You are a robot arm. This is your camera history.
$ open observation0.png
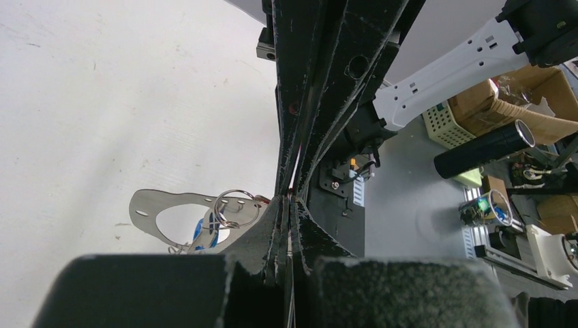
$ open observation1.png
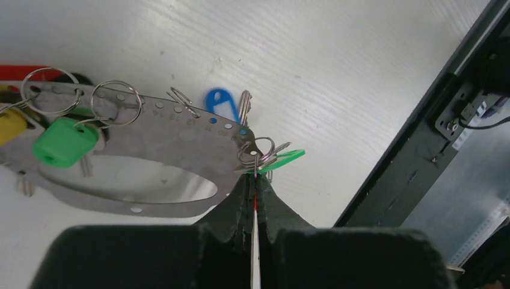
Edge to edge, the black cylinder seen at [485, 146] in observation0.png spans 6.6 cm.
